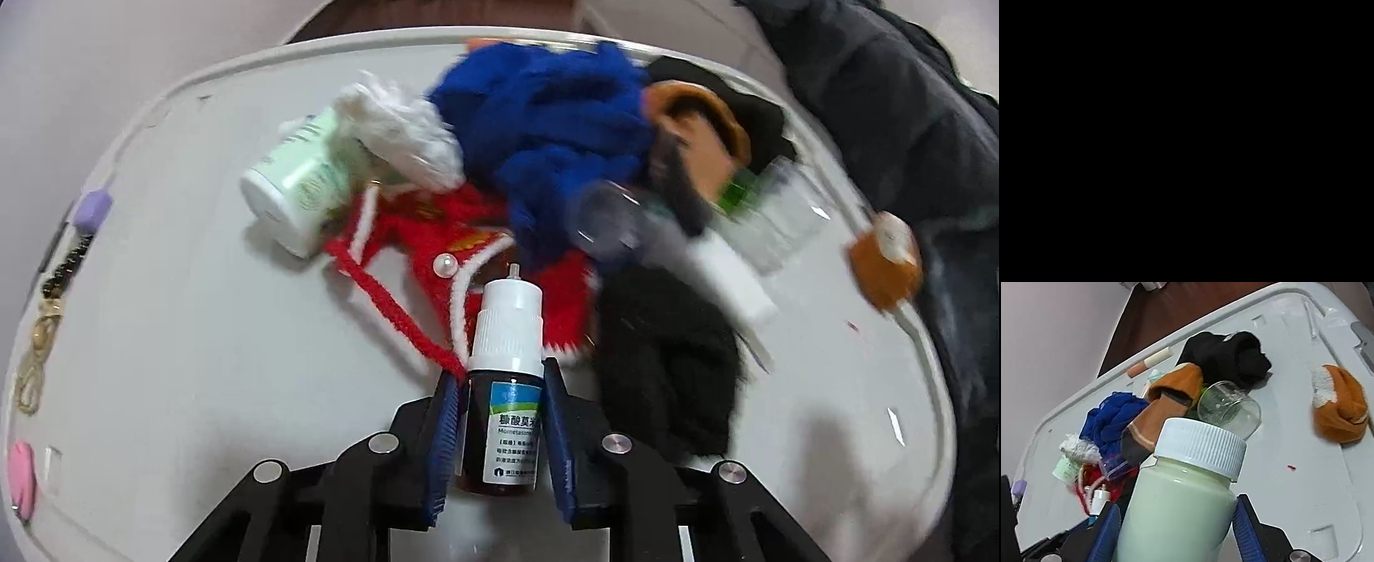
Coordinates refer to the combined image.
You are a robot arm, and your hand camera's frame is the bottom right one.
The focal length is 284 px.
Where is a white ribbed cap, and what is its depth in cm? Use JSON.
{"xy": [1200, 448], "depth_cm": 10.2}
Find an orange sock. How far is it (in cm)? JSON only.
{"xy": [1340, 407], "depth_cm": 17.7}
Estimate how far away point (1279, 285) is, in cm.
35.8
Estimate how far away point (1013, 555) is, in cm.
16.5
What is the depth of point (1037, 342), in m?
1.010
